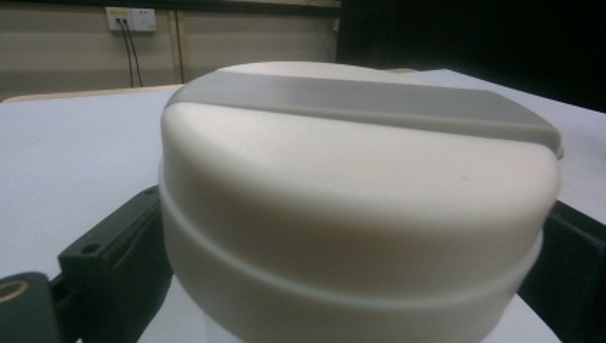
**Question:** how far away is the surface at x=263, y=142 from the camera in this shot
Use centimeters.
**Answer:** 5.3 centimeters

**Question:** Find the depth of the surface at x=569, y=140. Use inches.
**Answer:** 15.8 inches

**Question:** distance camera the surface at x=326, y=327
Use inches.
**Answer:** 1.9 inches

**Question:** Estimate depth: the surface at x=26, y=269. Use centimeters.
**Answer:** 16.3 centimeters

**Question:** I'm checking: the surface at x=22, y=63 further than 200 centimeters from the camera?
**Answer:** no

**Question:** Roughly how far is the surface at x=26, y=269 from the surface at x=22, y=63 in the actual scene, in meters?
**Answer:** 1.332 meters

